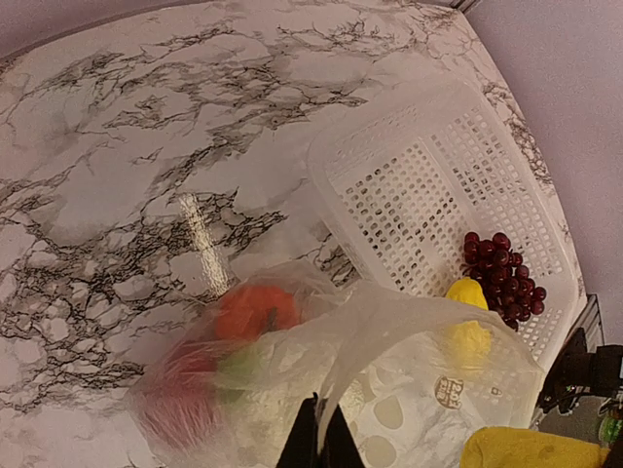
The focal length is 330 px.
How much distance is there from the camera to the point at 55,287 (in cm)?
23.8

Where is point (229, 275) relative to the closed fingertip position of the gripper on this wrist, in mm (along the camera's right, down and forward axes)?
(-84, -20, 209)

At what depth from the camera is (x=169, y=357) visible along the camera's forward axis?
25.9 cm

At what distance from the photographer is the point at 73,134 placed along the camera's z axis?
0.265 metres

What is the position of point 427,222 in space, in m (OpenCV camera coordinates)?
(0.137, -0.022, 0.393)

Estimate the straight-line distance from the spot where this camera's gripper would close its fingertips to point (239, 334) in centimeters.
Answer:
16.7

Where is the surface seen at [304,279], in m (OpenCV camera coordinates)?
(-0.013, 0.038, 0.323)

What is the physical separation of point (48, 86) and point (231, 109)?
0.743 ft

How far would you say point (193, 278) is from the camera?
0.289 metres

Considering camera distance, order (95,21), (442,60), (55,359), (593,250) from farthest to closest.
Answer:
1. (593,250)
2. (442,60)
3. (95,21)
4. (55,359)

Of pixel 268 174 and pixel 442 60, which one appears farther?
pixel 442 60

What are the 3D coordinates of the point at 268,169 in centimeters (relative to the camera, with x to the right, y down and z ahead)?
(-5.1, -7.4, 33.4)

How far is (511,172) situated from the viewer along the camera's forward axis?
1.160 feet

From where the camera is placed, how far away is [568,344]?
0.483m

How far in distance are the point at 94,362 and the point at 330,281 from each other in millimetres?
248

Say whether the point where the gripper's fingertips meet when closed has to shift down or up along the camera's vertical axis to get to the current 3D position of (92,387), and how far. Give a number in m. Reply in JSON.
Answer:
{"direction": "down", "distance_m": 0.082}

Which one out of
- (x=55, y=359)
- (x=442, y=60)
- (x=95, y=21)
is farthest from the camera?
(x=442, y=60)

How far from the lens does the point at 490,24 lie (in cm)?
55.6

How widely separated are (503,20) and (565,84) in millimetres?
196

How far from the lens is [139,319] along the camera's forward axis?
0.264m

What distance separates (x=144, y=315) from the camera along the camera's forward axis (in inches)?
10.49

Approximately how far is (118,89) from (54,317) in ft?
0.803

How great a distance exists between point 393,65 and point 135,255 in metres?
0.424

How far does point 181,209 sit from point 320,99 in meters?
0.209

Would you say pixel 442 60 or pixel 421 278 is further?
pixel 442 60

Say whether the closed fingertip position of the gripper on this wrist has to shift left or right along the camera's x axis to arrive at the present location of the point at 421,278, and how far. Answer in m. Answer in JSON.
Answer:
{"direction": "right", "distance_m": 0.123}

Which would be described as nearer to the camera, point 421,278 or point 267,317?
point 267,317
